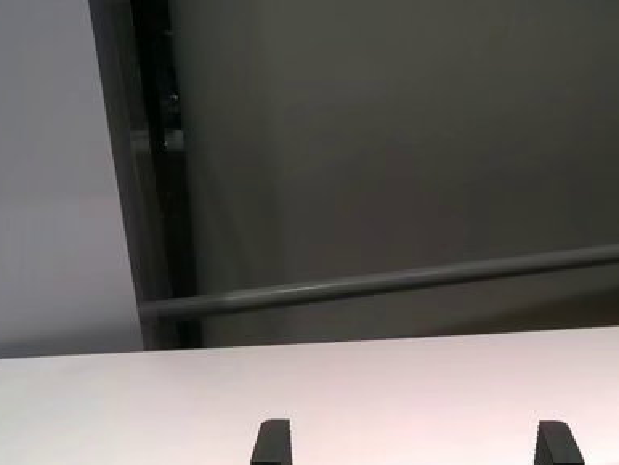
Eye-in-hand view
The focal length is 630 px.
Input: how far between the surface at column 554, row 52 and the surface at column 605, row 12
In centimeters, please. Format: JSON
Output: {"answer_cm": 9.3}
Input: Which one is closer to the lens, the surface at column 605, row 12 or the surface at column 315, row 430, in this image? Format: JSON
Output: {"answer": "surface at column 315, row 430"}
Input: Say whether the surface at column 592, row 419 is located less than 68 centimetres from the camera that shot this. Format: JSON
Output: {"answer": true}
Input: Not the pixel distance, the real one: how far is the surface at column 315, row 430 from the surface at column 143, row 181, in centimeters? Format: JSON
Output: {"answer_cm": 41.2}
